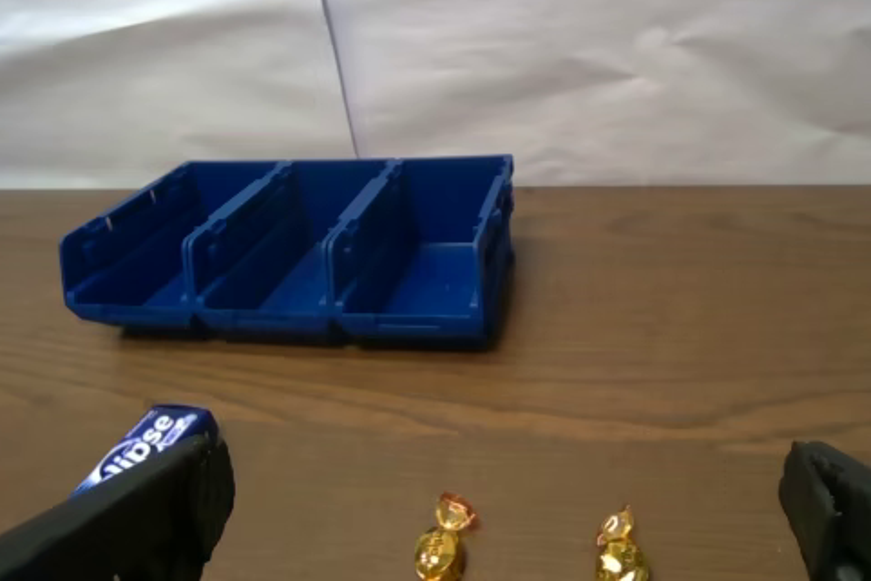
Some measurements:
> How far should you strafe to line up with the blue three-compartment tray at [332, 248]? Use a full sentence.
The left/right gap between the gripper fingers and the blue three-compartment tray measures 11.7 cm left.
> How far should you strafe to line up with the blue pack at [172, 424]? Use a full sentence.
The left/right gap between the gripper fingers and the blue pack at [172, 424] measures 18.6 cm left.
> Given the gripper's current pointing direction, how far ahead of the fingertips is the blue three-compartment tray? Use a full sentence.
Depth-wise, along the approach, the blue three-compartment tray lies in front of the fingers by 25.1 cm.
